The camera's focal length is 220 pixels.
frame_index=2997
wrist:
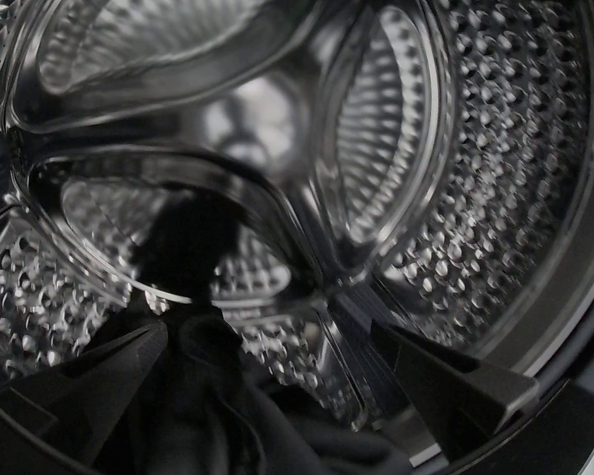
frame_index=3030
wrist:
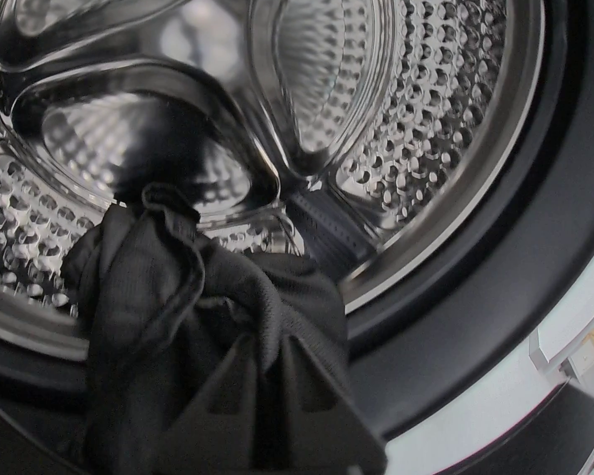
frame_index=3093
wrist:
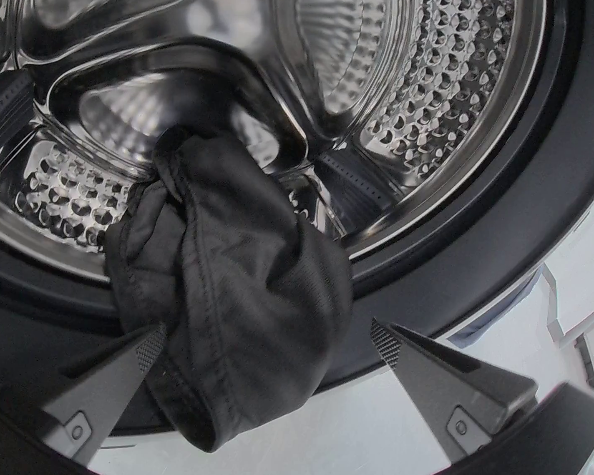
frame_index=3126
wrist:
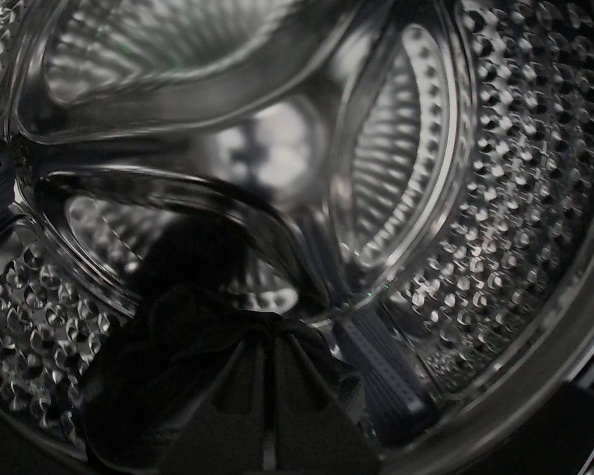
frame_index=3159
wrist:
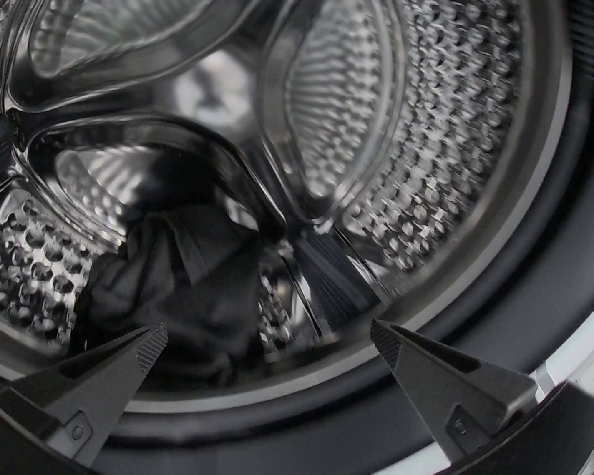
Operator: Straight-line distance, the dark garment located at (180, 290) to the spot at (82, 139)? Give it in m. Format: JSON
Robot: {"result_m": 0.202}
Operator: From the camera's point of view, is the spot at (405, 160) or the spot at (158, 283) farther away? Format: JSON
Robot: {"result": "spot at (405, 160)"}
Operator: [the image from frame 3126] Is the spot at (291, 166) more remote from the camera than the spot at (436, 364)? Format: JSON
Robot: {"result": false}
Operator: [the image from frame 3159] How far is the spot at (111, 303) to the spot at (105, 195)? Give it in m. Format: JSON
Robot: {"result_m": 0.158}
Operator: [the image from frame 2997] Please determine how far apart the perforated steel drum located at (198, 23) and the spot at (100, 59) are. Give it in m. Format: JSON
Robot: {"result_m": 0.085}
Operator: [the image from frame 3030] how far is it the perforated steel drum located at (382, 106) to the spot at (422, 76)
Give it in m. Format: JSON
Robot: {"result_m": 0.070}
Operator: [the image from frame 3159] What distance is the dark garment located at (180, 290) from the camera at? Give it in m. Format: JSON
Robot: {"result_m": 0.138}
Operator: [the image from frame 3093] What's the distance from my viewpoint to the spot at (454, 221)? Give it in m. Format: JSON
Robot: {"result_m": 0.139}
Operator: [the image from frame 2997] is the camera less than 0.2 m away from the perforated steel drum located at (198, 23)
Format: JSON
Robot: {"result": true}
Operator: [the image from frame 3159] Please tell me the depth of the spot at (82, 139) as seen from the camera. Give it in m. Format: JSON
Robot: {"result_m": 0.148}
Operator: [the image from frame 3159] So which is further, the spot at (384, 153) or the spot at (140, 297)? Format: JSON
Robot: {"result": "spot at (384, 153)"}
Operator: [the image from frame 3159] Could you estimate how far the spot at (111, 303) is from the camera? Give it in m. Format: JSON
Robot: {"result_m": 0.123}
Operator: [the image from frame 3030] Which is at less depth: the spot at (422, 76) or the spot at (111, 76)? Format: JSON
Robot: {"result": "spot at (111, 76)"}
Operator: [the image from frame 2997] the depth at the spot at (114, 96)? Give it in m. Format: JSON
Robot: {"result_m": 0.109}
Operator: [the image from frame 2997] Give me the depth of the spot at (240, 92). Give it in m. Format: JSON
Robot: {"result_m": 0.132}
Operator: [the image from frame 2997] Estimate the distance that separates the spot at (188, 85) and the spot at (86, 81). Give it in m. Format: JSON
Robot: {"result_m": 0.095}
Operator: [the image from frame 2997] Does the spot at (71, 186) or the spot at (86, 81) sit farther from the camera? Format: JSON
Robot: {"result": "spot at (71, 186)"}
